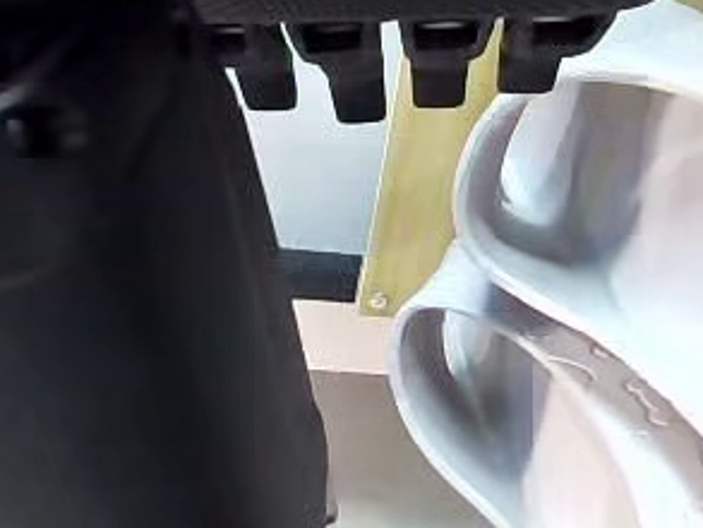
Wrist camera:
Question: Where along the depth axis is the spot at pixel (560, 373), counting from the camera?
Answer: It's roughly 21.0 cm from the lens.

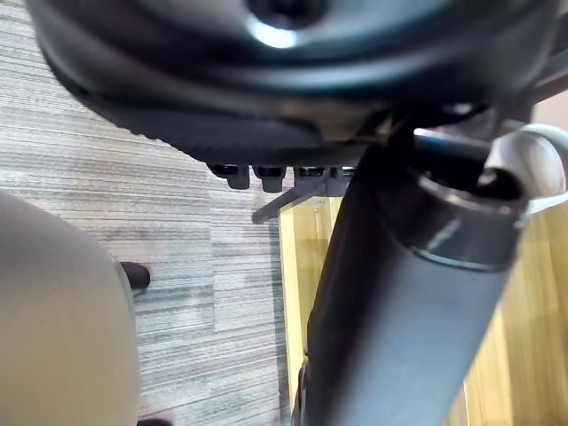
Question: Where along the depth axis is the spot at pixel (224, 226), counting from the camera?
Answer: It's roughly 59.1 cm from the lens.

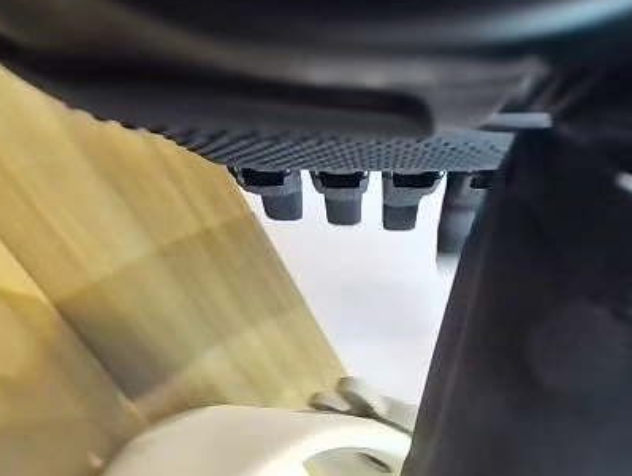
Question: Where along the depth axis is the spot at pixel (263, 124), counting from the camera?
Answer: It's roughly 6.8 cm from the lens.

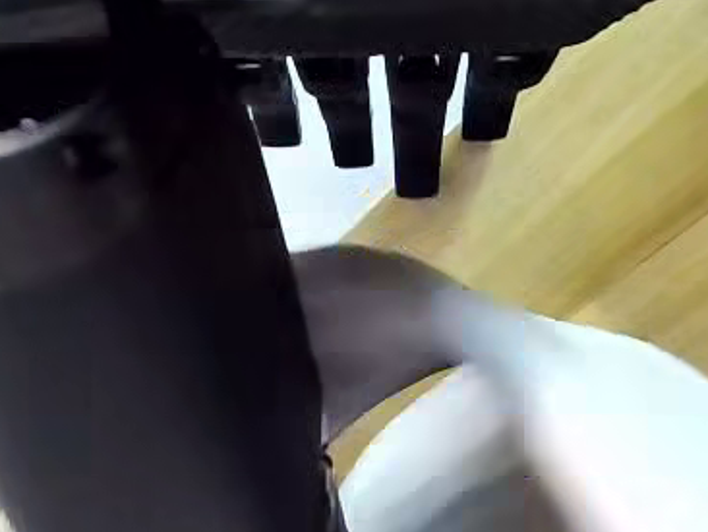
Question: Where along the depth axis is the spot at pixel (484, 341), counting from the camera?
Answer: It's roughly 10.8 cm from the lens.

